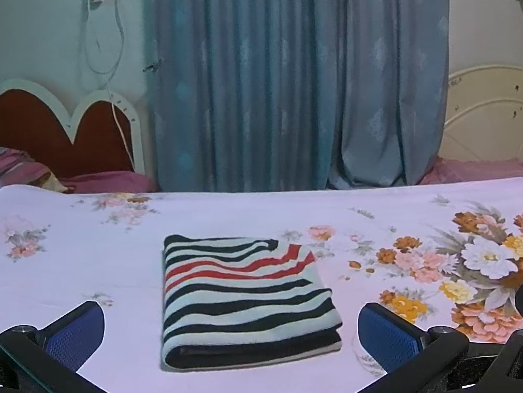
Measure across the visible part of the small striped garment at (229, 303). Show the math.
True span ≈ 22.5 cm
Endpoints: (163, 303), (334, 305)
Span in pixels = √((334 − 163)² + (305 − 303)²) = 171 px
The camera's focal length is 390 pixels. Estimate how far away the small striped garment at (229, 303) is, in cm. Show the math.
Depth = focal length × true span / span in pixels = 390 × 22.5 / 171 = 51.3 cm
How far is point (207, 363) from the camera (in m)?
0.426
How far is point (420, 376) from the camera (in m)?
0.073
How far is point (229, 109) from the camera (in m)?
1.815
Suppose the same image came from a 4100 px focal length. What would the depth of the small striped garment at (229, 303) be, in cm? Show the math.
Depth = focal length × true span / span in pixels = 4100 × 22.5 / 171 = 539.5 cm
